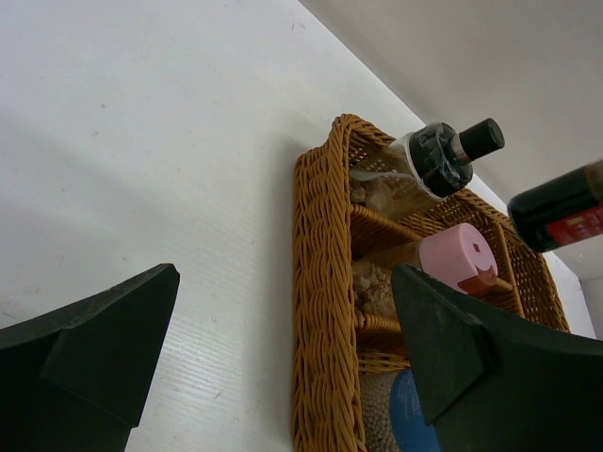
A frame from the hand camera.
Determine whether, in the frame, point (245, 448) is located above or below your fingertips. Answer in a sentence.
In the frame, point (245, 448) is below the fingertips.
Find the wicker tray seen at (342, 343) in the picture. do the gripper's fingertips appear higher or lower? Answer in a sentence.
The gripper's fingertips are higher in the picture.
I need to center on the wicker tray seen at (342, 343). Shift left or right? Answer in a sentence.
With the gripper as reference, the wicker tray sits to the right.
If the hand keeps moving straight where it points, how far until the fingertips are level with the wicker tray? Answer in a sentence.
For the fingertips to be even with the wicker tray, the arm must advance 0.6 cm.
